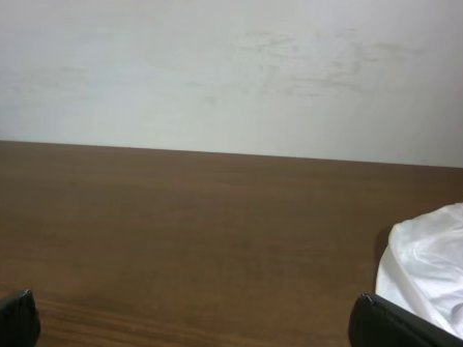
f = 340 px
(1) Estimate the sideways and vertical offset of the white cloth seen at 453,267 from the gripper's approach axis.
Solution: 0.260 meters right / 0.144 meters down
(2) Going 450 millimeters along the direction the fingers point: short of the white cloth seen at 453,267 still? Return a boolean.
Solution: false
